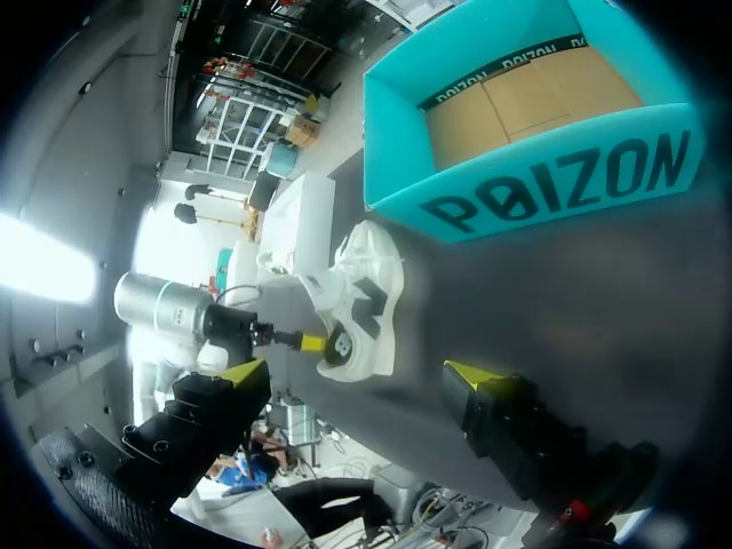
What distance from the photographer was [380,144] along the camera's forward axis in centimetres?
28.1

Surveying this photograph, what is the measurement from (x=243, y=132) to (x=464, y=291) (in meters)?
4.582

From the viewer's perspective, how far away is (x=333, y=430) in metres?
1.783

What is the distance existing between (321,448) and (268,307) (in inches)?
71.26

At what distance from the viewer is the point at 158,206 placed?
350.7cm

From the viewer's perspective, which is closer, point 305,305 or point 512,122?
point 512,122

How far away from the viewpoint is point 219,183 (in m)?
4.202

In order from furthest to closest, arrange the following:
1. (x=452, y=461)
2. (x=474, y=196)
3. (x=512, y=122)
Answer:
1. (x=452, y=461)
2. (x=512, y=122)
3. (x=474, y=196)

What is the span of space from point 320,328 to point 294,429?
181.9 centimetres

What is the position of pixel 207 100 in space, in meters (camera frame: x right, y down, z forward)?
(-2.993, -3.520, 3.105)

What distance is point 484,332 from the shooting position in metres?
0.277

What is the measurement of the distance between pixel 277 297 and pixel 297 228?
0.439 metres

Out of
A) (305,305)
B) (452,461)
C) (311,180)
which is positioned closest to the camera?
(452,461)

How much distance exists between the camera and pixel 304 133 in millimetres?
2797

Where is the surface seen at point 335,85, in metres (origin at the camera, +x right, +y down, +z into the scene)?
(-0.338, -2.863, 2.755)

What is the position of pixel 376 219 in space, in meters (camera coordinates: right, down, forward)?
(0.037, -0.119, 0.482)

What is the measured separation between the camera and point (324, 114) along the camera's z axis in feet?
9.143

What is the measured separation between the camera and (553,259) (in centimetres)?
21.2

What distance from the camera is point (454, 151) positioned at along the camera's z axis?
0.326m

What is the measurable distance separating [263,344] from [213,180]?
5249mm

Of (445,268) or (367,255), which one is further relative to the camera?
(367,255)

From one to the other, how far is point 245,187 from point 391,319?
5.193 meters

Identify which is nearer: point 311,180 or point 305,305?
point 311,180
